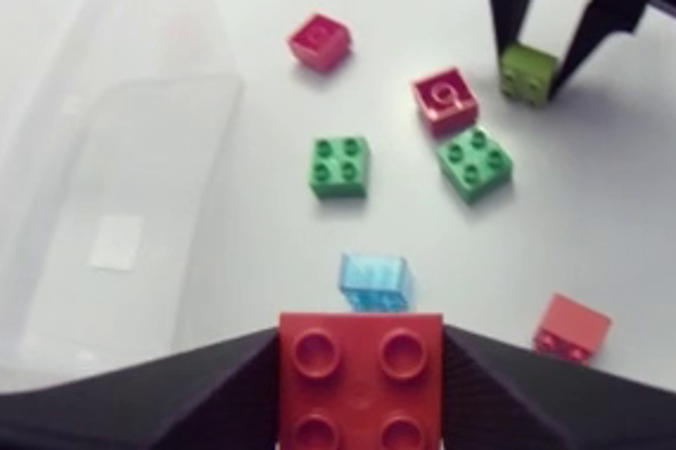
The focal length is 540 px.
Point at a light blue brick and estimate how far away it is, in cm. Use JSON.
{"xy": [371, 275], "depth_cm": 26.4}
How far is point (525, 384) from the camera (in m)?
0.063
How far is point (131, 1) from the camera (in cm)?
23.5
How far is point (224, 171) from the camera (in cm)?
34.9
